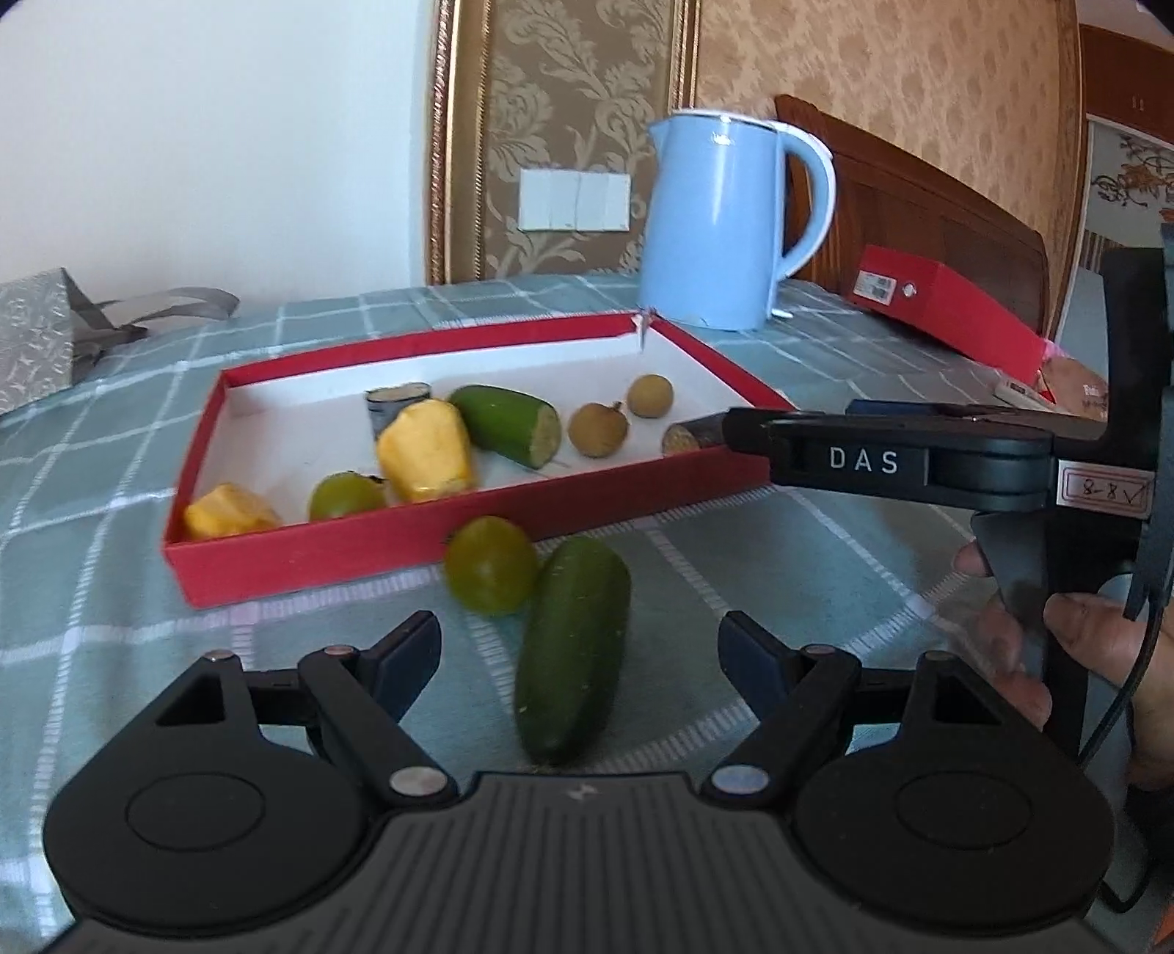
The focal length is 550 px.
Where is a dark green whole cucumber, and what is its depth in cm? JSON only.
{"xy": [577, 627], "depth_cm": 16.3}
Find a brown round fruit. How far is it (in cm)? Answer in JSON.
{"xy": [596, 428], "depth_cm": 29.0}
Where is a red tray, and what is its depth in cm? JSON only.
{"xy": [283, 422], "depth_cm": 30.9}
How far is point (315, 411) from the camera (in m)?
0.323
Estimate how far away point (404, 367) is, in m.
0.355
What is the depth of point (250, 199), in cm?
58.5
